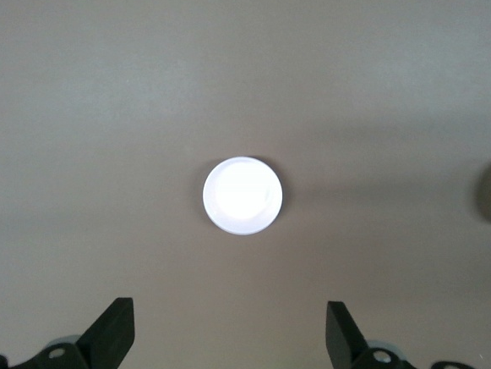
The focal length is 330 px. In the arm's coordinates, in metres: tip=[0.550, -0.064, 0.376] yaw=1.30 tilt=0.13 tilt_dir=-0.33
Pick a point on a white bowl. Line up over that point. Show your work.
White bowl: at (242, 188)
Spot straight below the gripper: (246, 183)
Error right in the picture ≈ -0.007 m
Error up in the picture ≈ -0.007 m
Picture right, in the arm's axes = (cos(yaw), sin(yaw)) = (cos(1.30), sin(1.30)) = (0.267, 0.964)
Picture up, in the arm's axes = (-sin(yaw), cos(yaw)) = (-0.964, 0.267)
Move = error right × picture right + error up × picture up = -0.007 × (0.267, 0.964) + (-0.007) × (-0.964, 0.267) = (0.005, -0.009) m
Target = tip + move = (0.550, -0.064) + (0.005, -0.009) = (0.555, -0.073) m
Length of the move = √(0.005² + (-0.009)²) = 0.010 m
Already lined up (within 0.02 m)? 0.010 < 0.02, so yes
